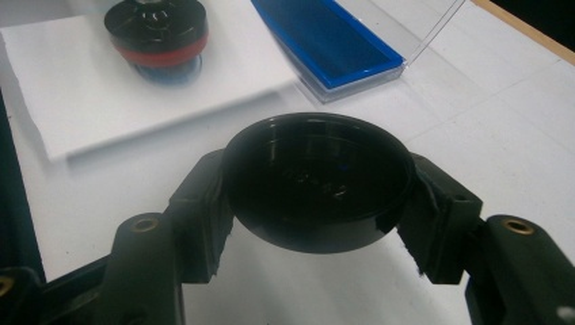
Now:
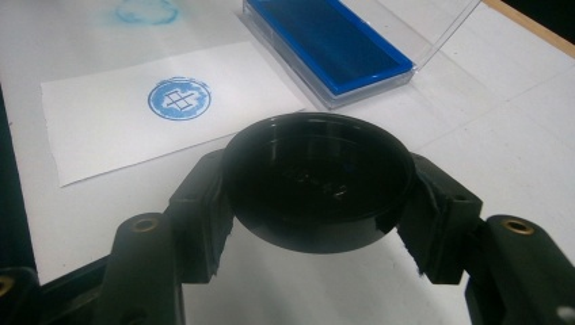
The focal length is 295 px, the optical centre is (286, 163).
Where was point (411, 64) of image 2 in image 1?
[401, 59]
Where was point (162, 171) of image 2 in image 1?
[160, 162]
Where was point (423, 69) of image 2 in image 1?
[413, 64]
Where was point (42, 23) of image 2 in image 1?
[37, 19]
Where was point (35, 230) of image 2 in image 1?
[37, 220]
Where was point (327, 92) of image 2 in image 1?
[320, 86]
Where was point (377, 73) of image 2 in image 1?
[369, 68]
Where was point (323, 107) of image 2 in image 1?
[316, 101]
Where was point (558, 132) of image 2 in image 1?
[541, 124]
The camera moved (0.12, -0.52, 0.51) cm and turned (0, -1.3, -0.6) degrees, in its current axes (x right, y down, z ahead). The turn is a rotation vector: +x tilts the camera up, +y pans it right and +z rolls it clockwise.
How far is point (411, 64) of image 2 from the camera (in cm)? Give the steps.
In image 1: (401, 59)
Lens distortion: small
With the camera's turn undone = (401, 59) rotated by (0, 1.3, 0.6) degrees = (410, 59)
Shift in y = 59 - 64 = -5 px, too small to triangulate
Estimated depth ~ 23.4 cm
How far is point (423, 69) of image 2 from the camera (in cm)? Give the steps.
In image 1: (413, 64)
Lens distortion: small
With the camera's turn undone = (413, 64) rotated by (0, 1.3, 0.6) degrees = (422, 64)
Shift in y = 64 - 69 = -5 px, too small to triangulate
Estimated depth ~ 26.3 cm
